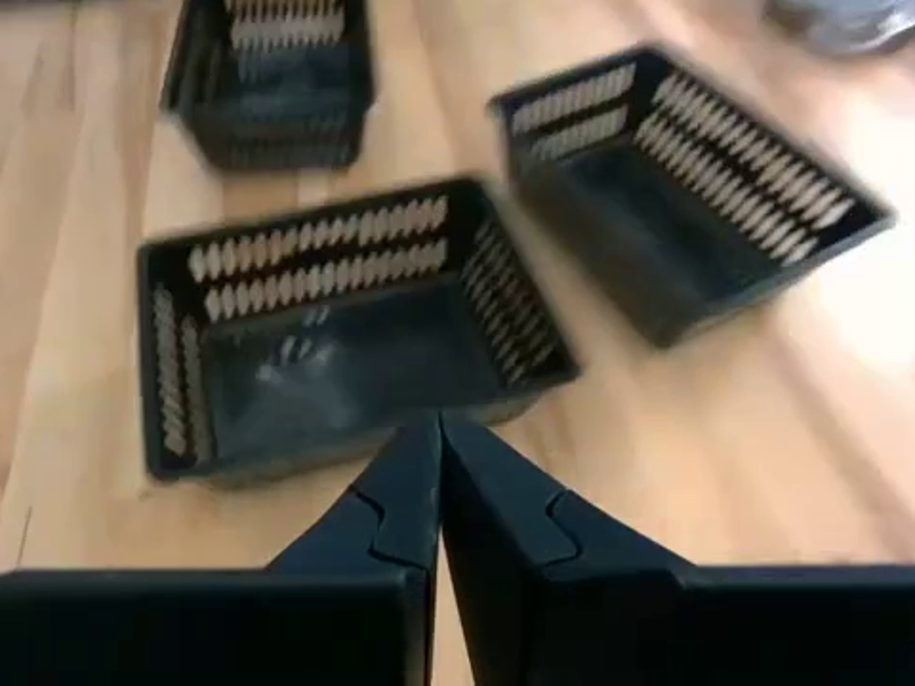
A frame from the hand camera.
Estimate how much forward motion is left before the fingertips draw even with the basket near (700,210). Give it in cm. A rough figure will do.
24
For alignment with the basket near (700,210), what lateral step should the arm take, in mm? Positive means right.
157
